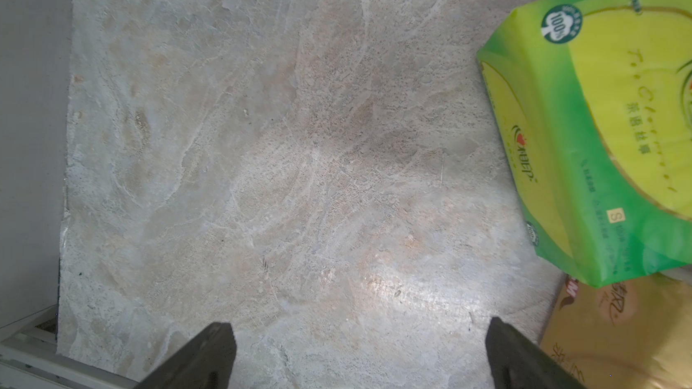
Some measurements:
### What lateral offset separates the green pack located at x=624, y=67 from the gripper's fingertips?
(A) left: 10.9 cm (B) right: 10.9 cm
B

### Tell me how much farther the gripper must advance to line up with the green pack located at x=624, y=67.
(A) 2.9 cm (B) 6.0 cm
B

